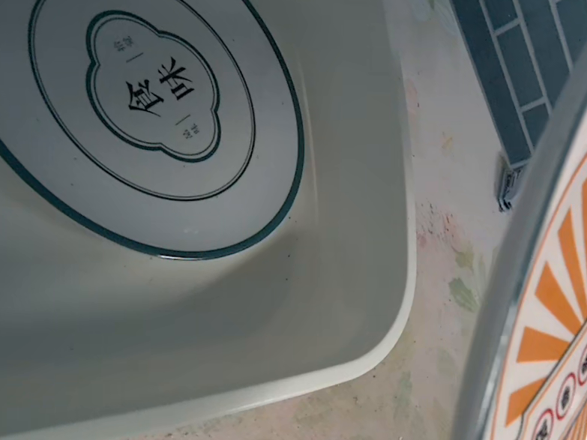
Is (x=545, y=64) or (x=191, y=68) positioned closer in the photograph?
(x=191, y=68)

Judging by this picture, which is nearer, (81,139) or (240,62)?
(81,139)

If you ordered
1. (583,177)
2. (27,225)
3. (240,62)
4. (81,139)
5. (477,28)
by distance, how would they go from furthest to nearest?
(477,28) → (240,62) → (81,139) → (27,225) → (583,177)

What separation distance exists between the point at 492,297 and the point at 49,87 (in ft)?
0.917

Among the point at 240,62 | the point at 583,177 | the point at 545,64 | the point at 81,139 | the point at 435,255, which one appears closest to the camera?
the point at 583,177

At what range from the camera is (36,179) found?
0.941 feet

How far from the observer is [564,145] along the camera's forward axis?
6.8cm

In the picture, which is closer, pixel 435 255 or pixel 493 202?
pixel 435 255

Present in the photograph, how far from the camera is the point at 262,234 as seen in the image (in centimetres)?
33.5

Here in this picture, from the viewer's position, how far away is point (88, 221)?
0.293m

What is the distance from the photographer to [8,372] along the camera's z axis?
25.9 cm

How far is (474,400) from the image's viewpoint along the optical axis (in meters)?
0.062

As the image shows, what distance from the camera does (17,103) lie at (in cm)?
29.2

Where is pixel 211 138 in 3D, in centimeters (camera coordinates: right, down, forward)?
(-4.4, -4.3, 34.6)

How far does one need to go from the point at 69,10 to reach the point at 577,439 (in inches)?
12.07

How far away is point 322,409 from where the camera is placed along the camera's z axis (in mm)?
352

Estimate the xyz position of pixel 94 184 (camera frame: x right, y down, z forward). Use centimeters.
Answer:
(-9.3, -1.3, 30.0)

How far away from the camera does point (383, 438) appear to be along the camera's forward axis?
380 millimetres

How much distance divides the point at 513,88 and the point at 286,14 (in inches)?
15.14

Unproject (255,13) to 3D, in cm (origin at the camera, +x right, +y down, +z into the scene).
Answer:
(-1.8, -12.3, 38.2)

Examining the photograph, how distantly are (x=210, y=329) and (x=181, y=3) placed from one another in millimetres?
180

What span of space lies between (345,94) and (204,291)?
15.4 cm

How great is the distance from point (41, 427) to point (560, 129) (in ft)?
0.583
